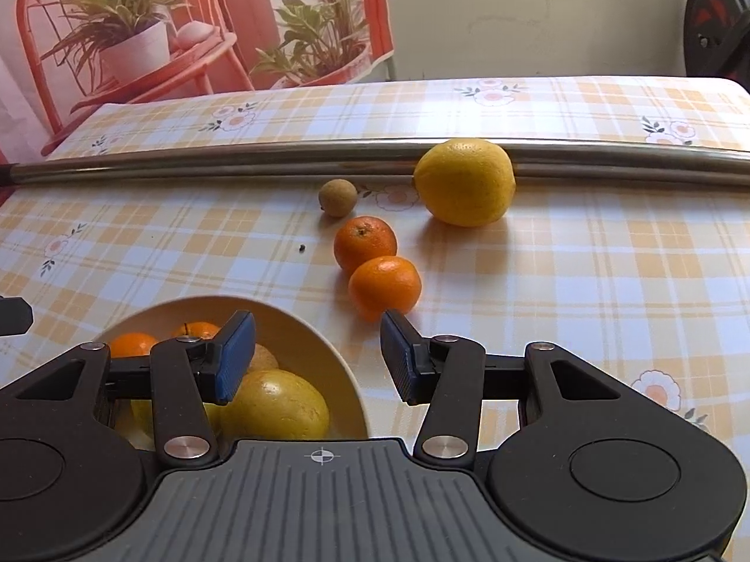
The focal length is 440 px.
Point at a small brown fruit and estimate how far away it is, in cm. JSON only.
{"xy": [338, 196], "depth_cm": 30.2}
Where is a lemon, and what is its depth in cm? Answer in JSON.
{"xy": [462, 180], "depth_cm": 24.7}
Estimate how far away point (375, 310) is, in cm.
22.6
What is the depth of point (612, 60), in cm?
112.7
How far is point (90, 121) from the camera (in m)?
0.615
